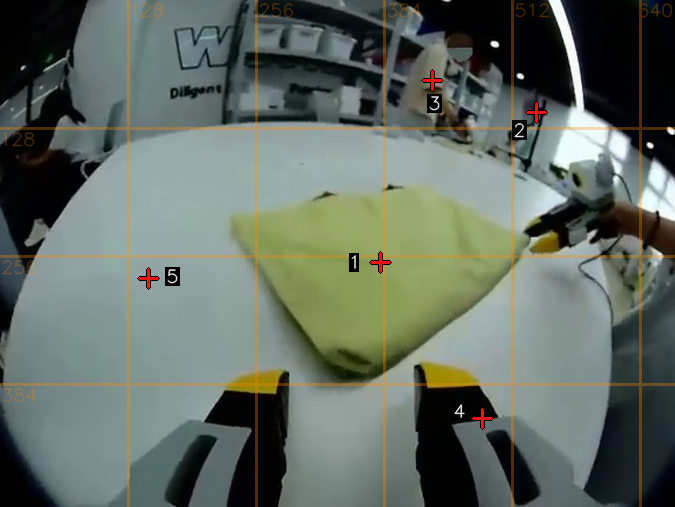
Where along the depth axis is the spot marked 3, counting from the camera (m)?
1.178
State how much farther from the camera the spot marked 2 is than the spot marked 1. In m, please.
0.948
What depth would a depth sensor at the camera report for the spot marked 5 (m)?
0.164
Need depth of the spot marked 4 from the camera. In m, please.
0.059
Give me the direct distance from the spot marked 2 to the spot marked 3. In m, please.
0.904
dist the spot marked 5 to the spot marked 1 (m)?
0.210
